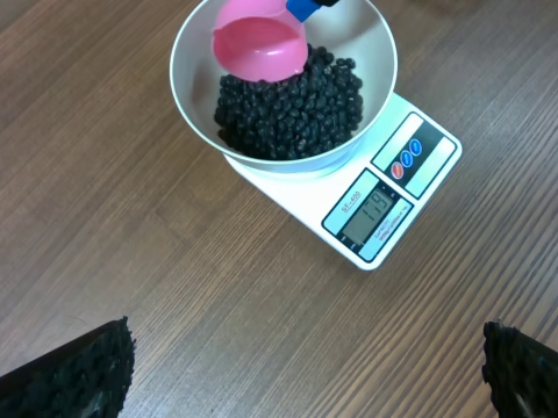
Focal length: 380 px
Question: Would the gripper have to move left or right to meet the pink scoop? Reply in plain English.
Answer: My answer: left.

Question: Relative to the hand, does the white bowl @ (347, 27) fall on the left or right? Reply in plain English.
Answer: My answer: right.

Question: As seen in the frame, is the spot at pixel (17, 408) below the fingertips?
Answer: Yep.

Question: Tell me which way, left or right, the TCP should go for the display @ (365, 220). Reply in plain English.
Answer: The answer is right.

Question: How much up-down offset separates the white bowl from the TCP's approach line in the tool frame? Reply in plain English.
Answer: Moving 7.1 centimetres up aligns it.

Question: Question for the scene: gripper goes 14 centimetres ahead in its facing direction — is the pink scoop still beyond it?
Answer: yep

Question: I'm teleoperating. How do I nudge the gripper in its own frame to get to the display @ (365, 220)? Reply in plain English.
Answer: The gripper should go 4.3 centimetres right, 8.1 centimetres down and 22.2 centimetres forward.

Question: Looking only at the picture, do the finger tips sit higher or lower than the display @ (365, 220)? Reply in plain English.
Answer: In the picture, the finger tips appear lower than the display @ (365, 220).

